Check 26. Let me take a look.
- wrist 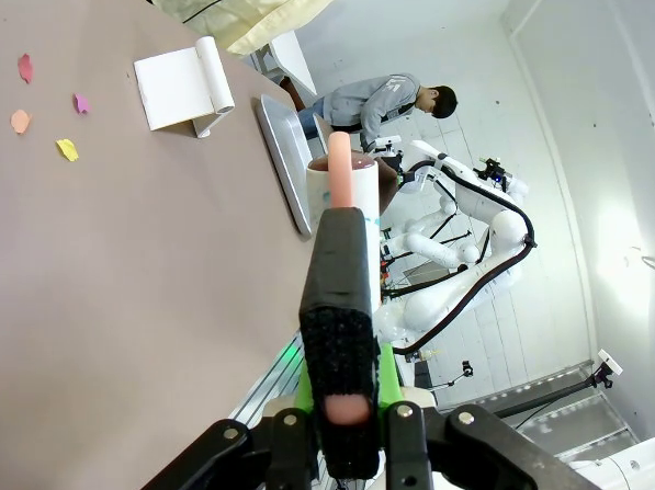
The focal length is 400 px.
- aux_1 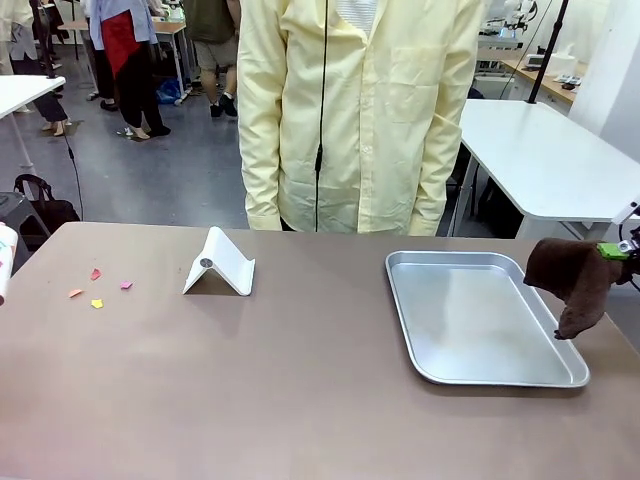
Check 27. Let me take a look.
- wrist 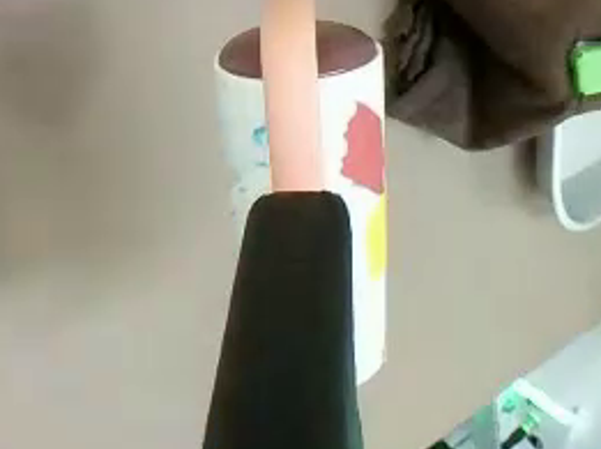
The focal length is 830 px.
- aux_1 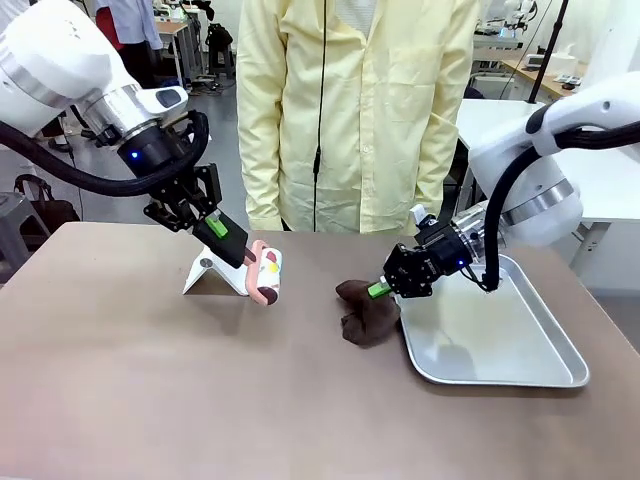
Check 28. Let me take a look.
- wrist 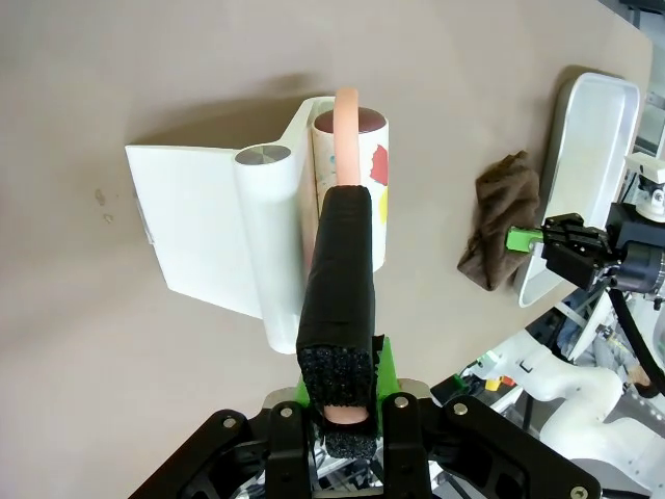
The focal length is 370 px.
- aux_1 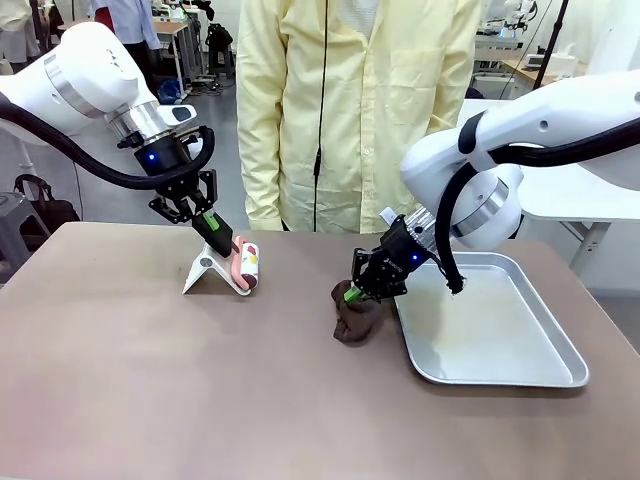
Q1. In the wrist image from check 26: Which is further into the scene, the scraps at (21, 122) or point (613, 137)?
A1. It's point (613, 137).

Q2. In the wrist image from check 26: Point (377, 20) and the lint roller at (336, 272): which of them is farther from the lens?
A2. My answer is point (377, 20).

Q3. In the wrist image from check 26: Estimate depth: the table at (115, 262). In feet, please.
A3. Roughly 1 ft from the viewpoint.

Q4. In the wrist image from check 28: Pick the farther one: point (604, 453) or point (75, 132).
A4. Point (604, 453) is the more distant one.

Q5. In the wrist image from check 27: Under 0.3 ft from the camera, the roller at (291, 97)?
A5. no

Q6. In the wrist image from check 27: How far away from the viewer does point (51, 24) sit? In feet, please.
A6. It's about 1 ft away.

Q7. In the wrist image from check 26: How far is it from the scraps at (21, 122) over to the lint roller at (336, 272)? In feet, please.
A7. It comes to 1 ft.

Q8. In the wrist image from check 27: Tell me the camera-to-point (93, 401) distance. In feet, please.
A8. Looks like 1 ft.

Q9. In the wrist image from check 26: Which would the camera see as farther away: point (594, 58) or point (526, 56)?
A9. Probably point (526, 56).

